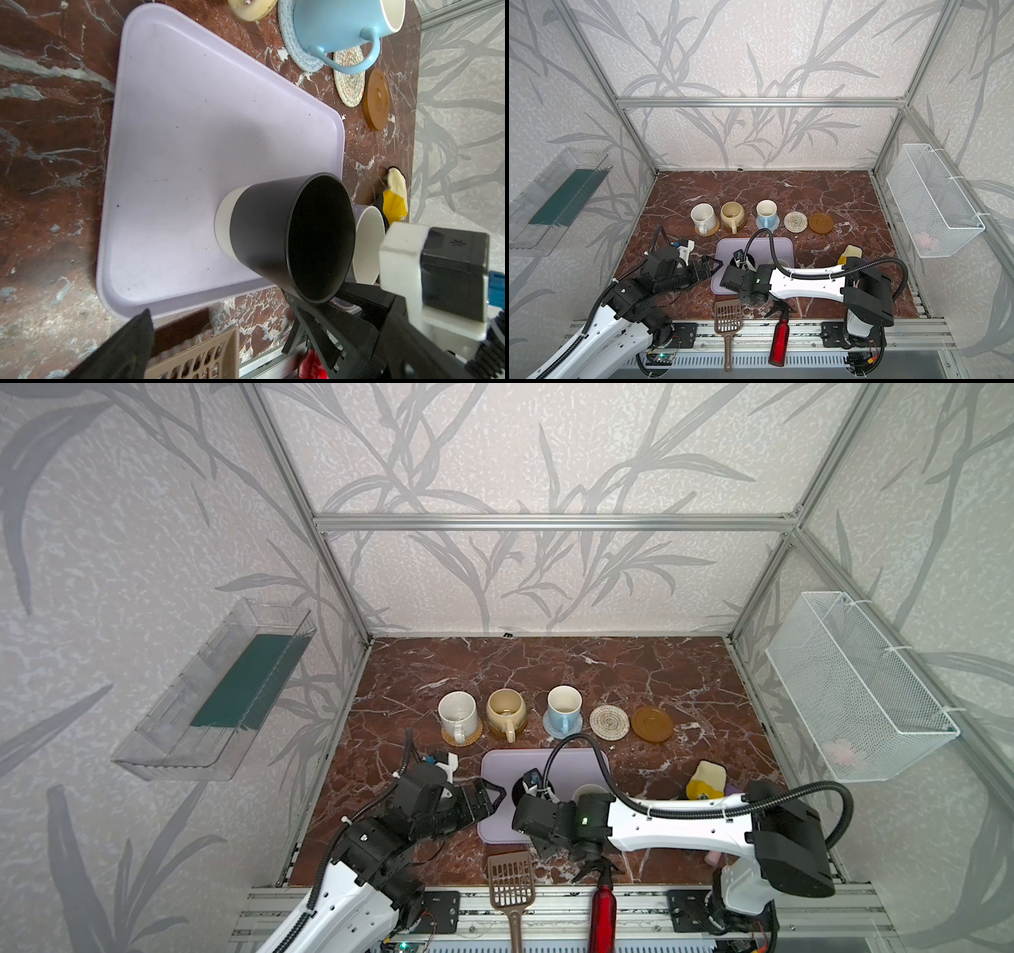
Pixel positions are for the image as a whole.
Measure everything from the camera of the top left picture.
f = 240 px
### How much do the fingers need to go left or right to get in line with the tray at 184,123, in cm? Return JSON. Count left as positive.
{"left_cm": 6.8}

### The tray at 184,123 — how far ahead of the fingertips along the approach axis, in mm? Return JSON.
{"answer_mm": 148}

